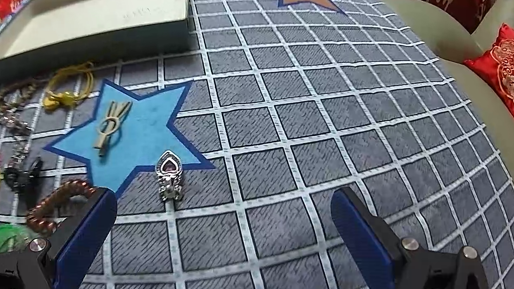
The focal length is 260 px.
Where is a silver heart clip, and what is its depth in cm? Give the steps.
Position in the image: (169, 175)
Edges: (156, 176), (182, 176)
Apparent span = 182 - 156 = 26 px
Real span ≈ 1.7 cm
Depth = focal length * real span / apparent span = 260 * 1.7 / 26 = 17.0 cm
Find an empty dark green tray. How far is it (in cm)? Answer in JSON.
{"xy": [85, 43], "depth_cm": 21.8}
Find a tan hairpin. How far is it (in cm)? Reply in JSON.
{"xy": [112, 123], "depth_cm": 18.7}
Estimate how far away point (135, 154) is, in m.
0.174
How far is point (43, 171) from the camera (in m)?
0.161
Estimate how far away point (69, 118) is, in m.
0.194
